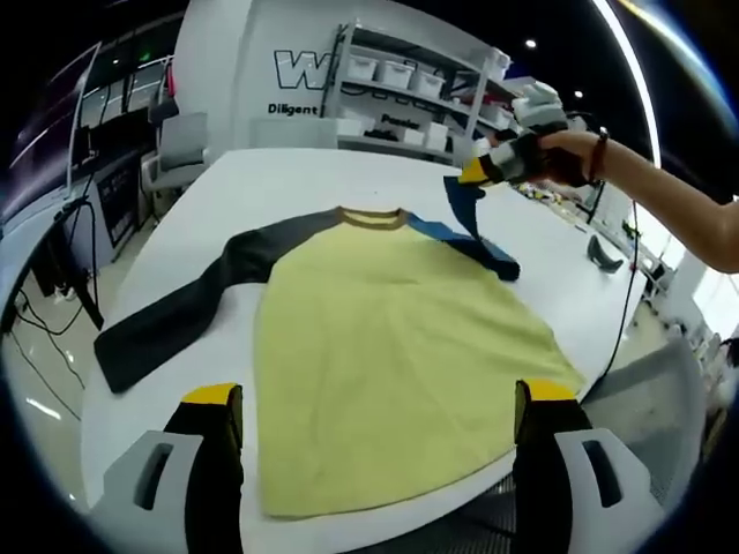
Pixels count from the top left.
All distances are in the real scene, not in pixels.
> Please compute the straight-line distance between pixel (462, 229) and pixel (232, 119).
8 ft
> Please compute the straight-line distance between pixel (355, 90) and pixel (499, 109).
6 ft
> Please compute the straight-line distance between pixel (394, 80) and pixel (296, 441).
8 ft
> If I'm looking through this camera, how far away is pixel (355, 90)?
7 ft
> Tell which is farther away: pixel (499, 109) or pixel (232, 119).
pixel (499, 109)
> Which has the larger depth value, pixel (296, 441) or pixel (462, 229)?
pixel (462, 229)
